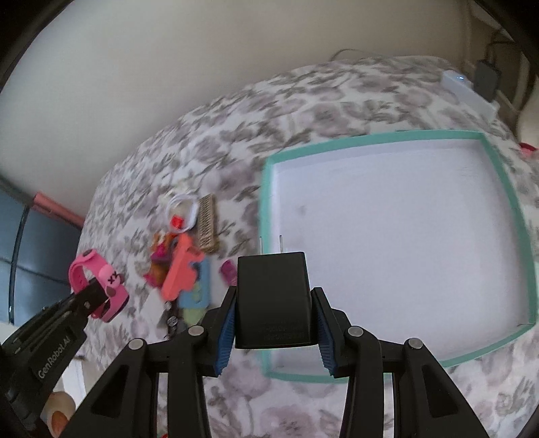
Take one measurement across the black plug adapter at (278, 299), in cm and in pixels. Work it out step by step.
Real span ≈ 3.9 cm
Edge pixels: (236, 302), (311, 298)
Apparent span = √((311 − 236)² + (302 − 298)²) = 75 px
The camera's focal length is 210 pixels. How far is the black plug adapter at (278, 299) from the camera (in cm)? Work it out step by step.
Depth = focal length × real span / apparent span = 210 × 3.9 / 75 = 10.9 cm
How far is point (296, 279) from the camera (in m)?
0.11
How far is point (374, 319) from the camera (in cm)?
16.3
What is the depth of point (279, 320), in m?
0.10
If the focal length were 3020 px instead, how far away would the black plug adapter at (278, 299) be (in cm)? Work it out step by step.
Depth = focal length × real span / apparent span = 3020 × 3.9 / 75 = 157.0 cm
